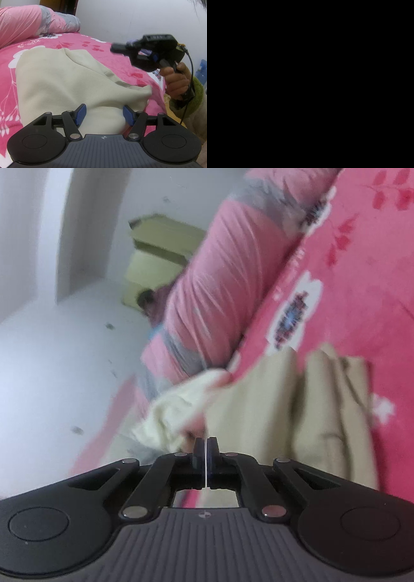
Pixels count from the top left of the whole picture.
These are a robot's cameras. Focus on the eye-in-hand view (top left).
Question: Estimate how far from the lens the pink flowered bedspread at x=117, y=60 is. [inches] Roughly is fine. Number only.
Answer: 18

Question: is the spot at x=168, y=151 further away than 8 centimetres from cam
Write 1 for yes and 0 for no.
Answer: 0

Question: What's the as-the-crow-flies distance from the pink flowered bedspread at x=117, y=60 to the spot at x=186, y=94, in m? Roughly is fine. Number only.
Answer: 0.34

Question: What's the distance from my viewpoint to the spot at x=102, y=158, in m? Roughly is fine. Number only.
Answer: 0.04

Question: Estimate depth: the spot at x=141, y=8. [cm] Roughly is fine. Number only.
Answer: 98

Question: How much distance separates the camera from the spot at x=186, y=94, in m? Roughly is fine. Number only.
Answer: 0.17

